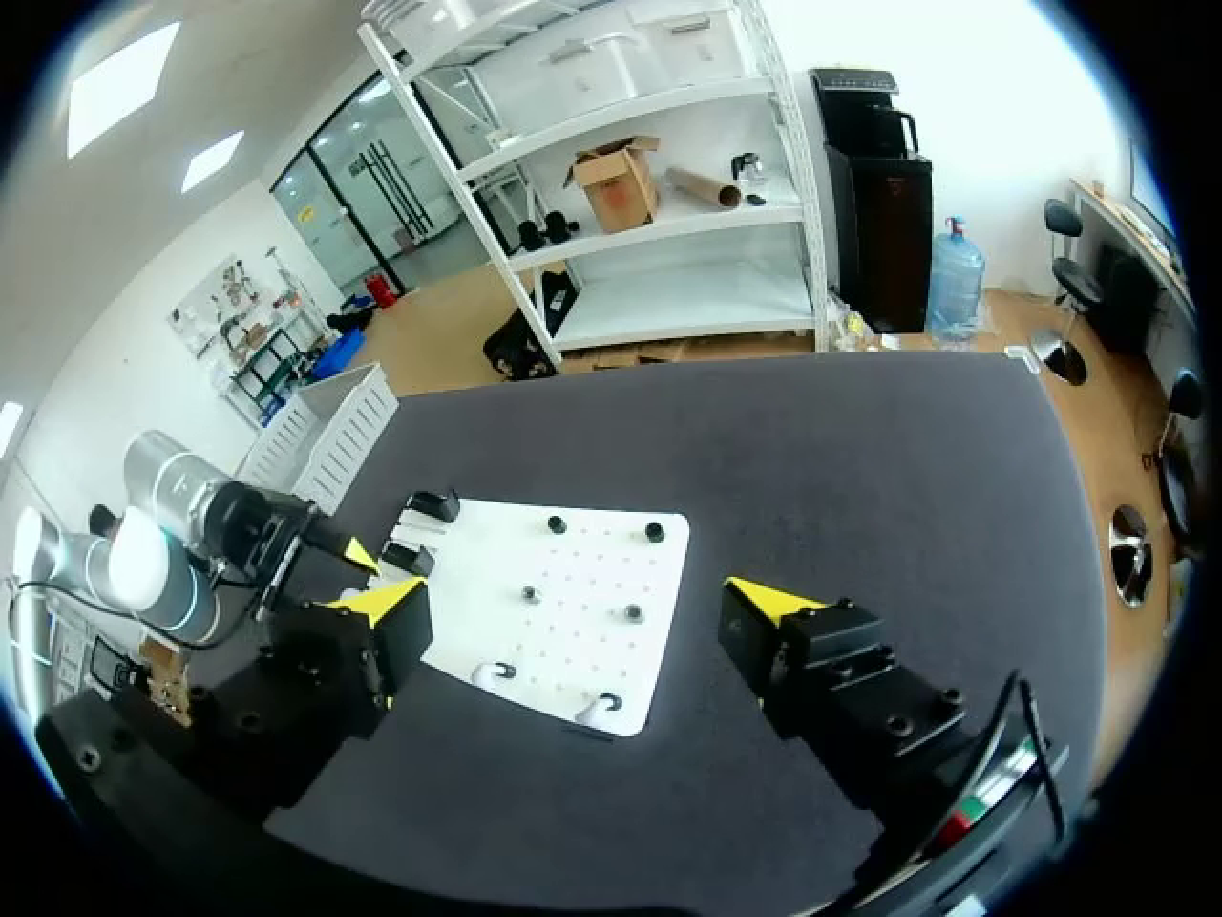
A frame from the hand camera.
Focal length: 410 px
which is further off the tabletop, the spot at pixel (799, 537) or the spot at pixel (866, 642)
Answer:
the spot at pixel (866, 642)
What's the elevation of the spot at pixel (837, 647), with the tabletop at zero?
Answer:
17.0 centimetres
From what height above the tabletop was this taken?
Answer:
25.8 centimetres
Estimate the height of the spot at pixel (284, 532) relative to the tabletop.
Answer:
11.1 centimetres
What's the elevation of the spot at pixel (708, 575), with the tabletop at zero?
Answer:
0.0 centimetres
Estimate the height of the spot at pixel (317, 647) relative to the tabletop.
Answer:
21.6 centimetres
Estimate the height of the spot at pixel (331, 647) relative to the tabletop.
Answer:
21.5 centimetres
